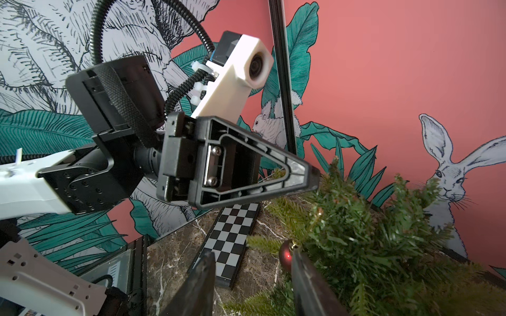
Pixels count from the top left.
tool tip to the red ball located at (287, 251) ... 0.09 m
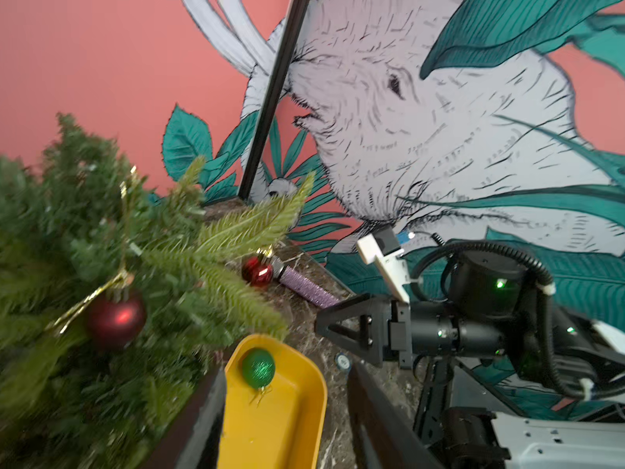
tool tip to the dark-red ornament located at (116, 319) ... 0.09 m
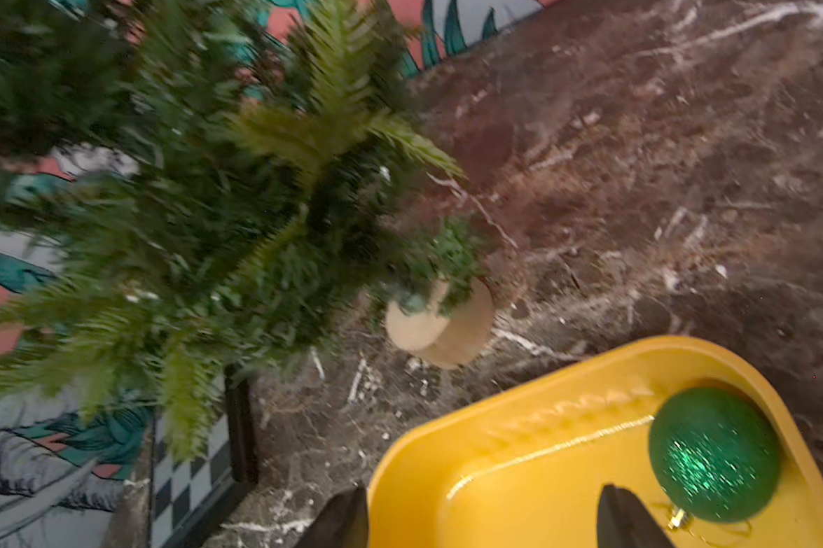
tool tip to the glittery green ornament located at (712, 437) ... 0.16 m
